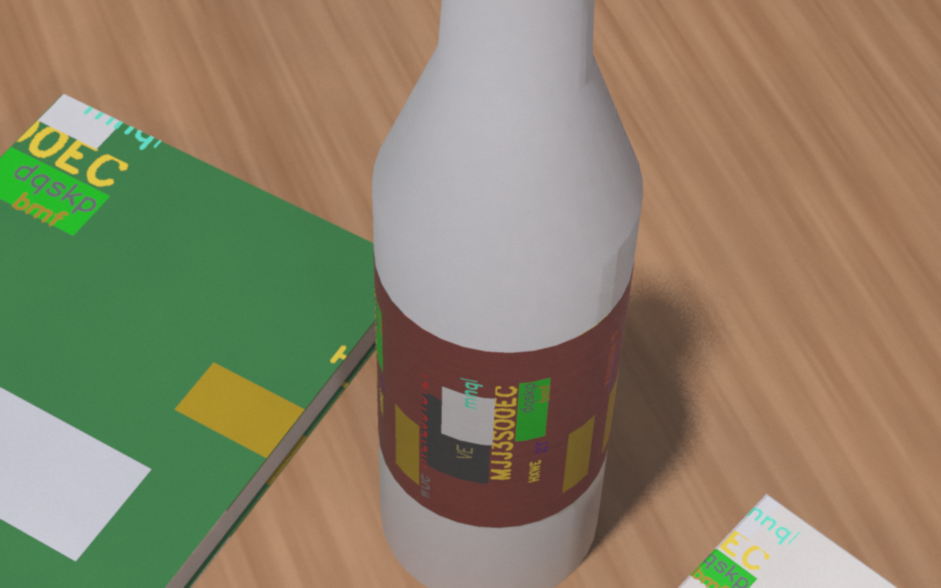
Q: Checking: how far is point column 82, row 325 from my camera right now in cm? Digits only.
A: 57
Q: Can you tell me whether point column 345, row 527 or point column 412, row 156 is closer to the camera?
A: point column 412, row 156
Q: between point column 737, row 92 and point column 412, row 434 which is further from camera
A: point column 737, row 92
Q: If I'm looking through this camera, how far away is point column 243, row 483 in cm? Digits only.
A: 54
